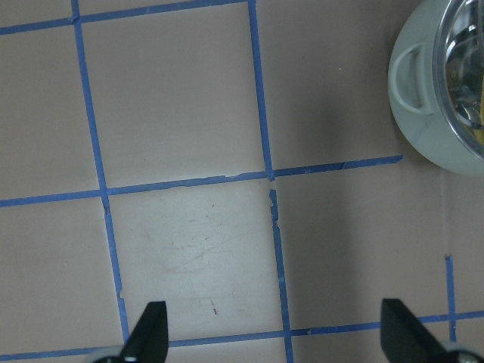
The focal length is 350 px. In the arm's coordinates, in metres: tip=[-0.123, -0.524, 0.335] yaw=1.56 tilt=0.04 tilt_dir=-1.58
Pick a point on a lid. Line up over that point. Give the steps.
Lid: pixel (459, 43)
Spot straight below the gripper: (261, 197)
Error right in the picture ≈ 0.237 m
Error up in the picture ≈ 0.194 m
Picture right, in the arm's axes = (cos(yaw), sin(yaw)) = (cos(1.56), sin(1.56)) = (0.011, 1.000)
Picture up, in the arm's axes = (-sin(yaw), cos(yaw)) = (-1.000, 0.011)
Move = error right · picture right + error up · picture up = 0.237 · (0.011, 1.000) + 0.194 · (-1.000, 0.011) = (-0.191, 0.239) m
Goal = tip + move = (-0.123, -0.524) + (-0.191, 0.239) = (-0.314, -0.285) m
Distance to move = √((-0.191)² + 0.239²) = 0.306 m
Lined up before the move (within 0.02 m)? 0.306 ≥ 0.02, so no
